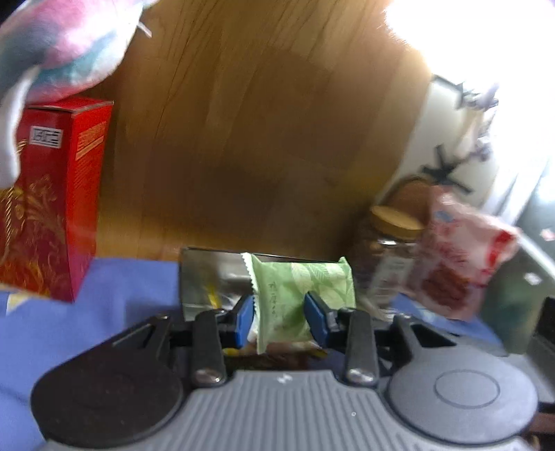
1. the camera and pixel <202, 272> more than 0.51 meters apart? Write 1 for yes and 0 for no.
0
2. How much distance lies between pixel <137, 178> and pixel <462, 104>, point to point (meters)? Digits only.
0.558
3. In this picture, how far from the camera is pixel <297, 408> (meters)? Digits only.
0.049
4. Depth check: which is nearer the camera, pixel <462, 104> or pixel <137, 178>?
pixel <137, 178>
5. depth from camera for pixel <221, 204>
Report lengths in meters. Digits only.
0.338
